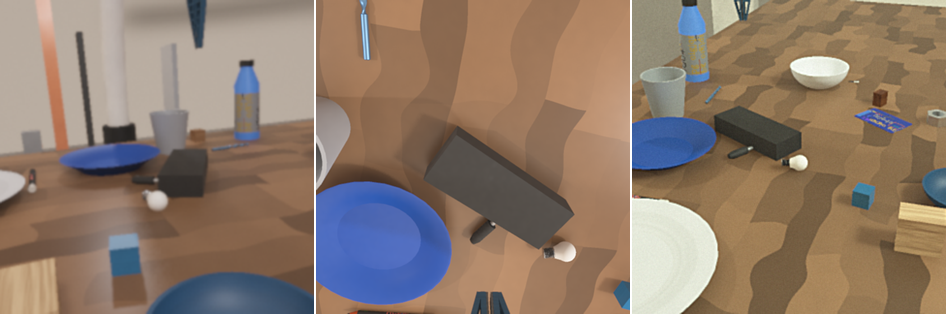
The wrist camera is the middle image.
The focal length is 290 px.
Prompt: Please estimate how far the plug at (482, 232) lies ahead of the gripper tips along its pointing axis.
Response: approx. 0.163 m

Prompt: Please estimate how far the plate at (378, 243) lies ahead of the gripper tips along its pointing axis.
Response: approx. 0.169 m

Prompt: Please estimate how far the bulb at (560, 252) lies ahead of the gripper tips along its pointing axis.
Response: approx. 0.159 m

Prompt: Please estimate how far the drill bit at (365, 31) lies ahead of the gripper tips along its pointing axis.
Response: approx. 0.169 m

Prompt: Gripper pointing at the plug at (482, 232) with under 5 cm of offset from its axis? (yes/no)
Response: no

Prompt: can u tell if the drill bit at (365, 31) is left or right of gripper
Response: left

